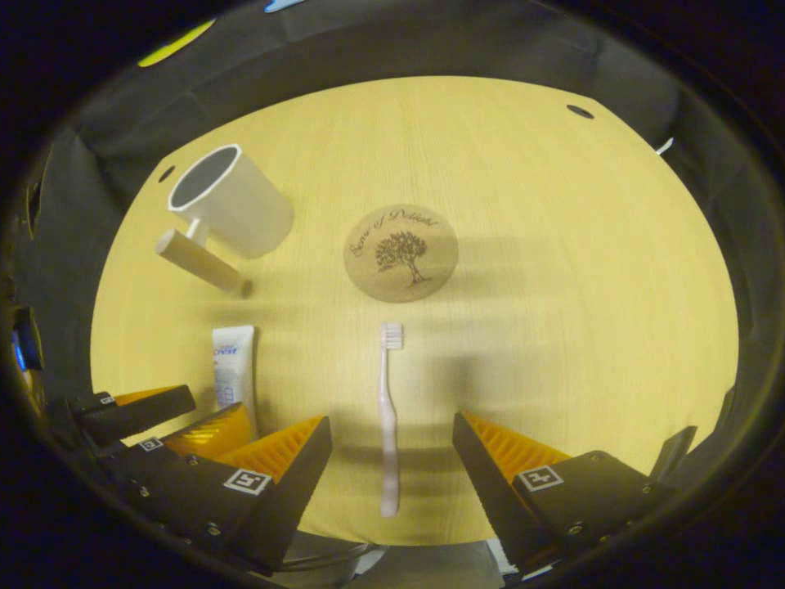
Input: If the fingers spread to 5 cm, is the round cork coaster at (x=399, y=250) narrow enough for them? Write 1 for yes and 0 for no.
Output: 0
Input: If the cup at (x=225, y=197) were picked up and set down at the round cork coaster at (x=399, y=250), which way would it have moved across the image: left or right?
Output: right
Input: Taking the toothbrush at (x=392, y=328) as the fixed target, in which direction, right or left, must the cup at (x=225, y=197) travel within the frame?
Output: right
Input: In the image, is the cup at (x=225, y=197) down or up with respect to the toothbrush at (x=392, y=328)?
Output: up
